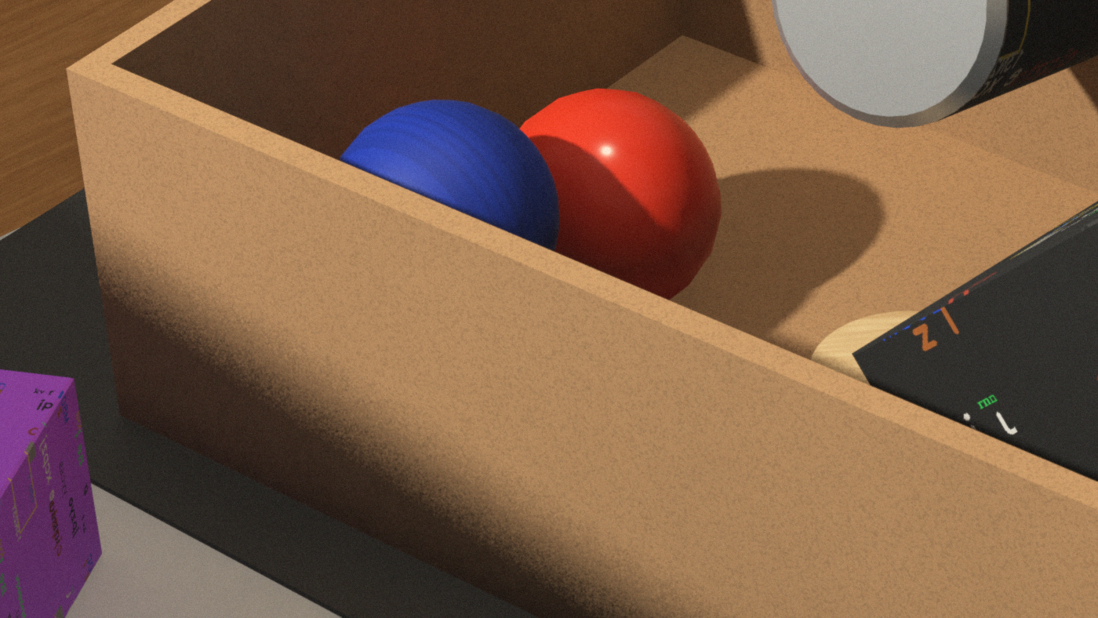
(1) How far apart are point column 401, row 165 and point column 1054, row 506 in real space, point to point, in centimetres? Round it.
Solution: 26 cm
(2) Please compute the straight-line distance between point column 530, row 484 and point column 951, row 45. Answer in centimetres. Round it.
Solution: 16 cm
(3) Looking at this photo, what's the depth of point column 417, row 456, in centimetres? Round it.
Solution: 126 cm
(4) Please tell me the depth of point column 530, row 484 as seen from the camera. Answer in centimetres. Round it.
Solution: 123 cm
